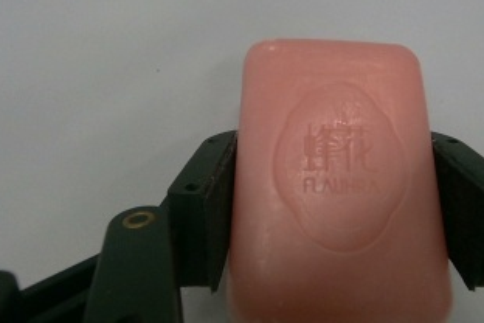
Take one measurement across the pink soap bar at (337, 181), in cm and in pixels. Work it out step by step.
Physical size ~ 4.8 cm
Opposite edges: (236, 181), (435, 181)
Size in the image = 435 - 236 = 199 px
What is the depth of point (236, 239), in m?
0.078
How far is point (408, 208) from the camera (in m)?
0.078
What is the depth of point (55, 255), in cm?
9.9
